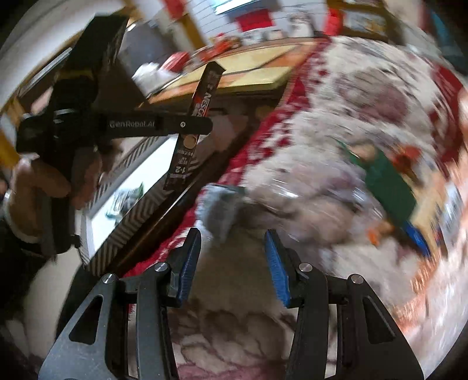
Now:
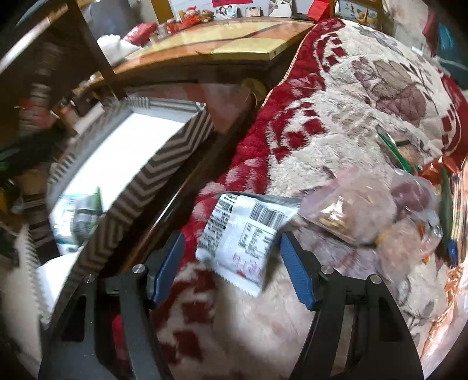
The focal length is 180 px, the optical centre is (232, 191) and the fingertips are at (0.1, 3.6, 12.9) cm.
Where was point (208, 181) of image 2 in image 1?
[207, 182]
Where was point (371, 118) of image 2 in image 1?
[339, 127]
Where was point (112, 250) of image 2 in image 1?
[145, 219]
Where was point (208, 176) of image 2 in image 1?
[209, 179]
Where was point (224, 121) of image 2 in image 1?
[223, 144]
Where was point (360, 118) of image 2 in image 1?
[327, 128]
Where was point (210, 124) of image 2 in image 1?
[211, 147]
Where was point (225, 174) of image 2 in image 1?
[219, 178]
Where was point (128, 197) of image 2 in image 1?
[159, 187]
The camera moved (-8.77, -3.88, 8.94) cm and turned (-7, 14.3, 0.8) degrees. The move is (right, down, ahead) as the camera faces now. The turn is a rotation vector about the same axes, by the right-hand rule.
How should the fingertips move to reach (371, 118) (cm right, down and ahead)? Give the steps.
Match in image 1: (339, 127)
Lens distortion: too large to triangulate
Depth by eye: about 18.6 cm
Right of the camera: about 20.2 cm
Down from the camera: about -10.5 cm
Offset = (right, down, depth) - fingertips = (20.2, -10.5, 18.6) - (0.1, 3.6, 12.9) = (20.1, -14.1, 5.7) cm
Would closing now pinch that exact spot? no
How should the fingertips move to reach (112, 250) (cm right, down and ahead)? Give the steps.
Match in image 1: (145, 219)
Lens distortion: too large to triangulate
Depth by eye: about 14.1 cm
Right of the camera: about -11.7 cm
Down from the camera: about 5.8 cm
Offset = (right, down, depth) - fingertips = (-11.7, 5.8, 14.1) - (0.1, 3.6, 12.9) = (-11.8, 2.2, 1.2) cm
Would closing now pinch that exact spot? no
